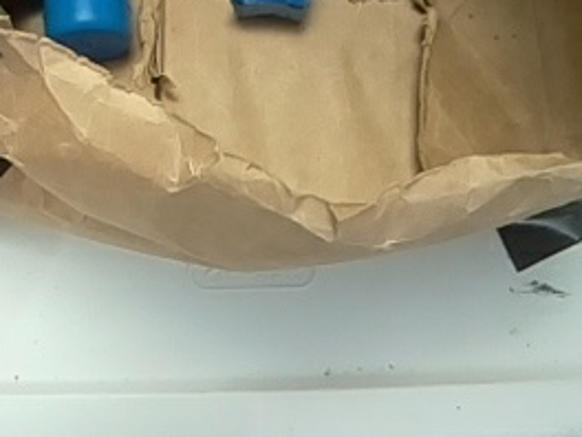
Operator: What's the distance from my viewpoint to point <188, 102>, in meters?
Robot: 0.284 m
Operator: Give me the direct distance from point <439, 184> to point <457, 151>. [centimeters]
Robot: 12.9 cm
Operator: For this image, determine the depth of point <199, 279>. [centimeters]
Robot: 27.8 cm
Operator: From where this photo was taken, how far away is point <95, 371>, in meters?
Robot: 0.265 m
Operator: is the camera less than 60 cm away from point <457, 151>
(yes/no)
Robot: yes
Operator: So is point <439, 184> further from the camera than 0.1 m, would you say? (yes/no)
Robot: yes
